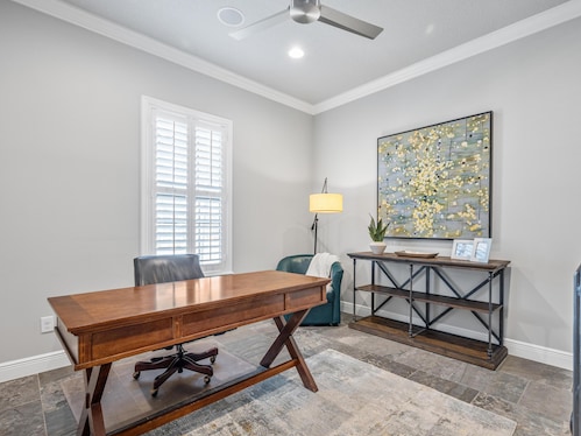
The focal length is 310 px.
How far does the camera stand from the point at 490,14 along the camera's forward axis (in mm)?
2746

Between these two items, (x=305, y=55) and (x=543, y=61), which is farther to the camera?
(x=305, y=55)

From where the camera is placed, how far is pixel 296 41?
3.22 m

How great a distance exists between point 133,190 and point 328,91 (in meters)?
2.84

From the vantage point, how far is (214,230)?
12.5ft

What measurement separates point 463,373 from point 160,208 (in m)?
3.25

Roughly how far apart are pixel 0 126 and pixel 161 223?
1426mm

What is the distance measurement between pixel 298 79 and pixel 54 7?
2.46m

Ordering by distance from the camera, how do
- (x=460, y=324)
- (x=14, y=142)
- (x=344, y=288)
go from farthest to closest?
(x=344, y=288) → (x=460, y=324) → (x=14, y=142)

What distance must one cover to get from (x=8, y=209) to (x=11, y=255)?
371 millimetres

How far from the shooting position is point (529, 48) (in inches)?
112

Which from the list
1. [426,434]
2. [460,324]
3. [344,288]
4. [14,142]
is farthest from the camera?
[344,288]

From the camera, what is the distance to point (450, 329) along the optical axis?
3.30m

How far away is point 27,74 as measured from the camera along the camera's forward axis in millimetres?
2695

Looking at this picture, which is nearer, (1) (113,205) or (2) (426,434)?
(2) (426,434)

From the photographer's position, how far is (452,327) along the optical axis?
3.28m

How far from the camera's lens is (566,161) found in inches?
103

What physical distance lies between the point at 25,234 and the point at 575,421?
11.4 feet

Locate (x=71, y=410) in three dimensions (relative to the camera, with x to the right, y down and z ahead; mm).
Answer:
(-1453, 1286, 2098)

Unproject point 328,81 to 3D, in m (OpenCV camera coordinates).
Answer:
(0.50, -1.75, 4.09)

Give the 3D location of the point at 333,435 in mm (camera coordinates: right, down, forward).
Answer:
(254, 1275, 1780)

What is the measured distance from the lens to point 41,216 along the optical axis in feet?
8.91
